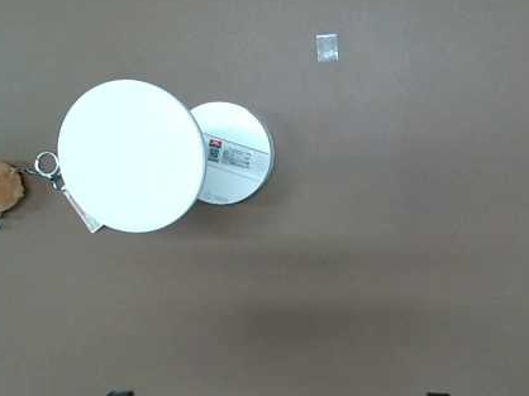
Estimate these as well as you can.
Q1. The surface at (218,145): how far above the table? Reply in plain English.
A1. It's 29 millimetres up.

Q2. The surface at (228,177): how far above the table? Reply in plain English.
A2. It's 26 millimetres up.

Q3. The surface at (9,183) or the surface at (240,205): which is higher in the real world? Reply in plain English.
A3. It's the surface at (9,183).

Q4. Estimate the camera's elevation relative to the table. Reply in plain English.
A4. It's 593 millimetres up.

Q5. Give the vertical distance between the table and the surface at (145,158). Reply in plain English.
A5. It's 220 millimetres up.

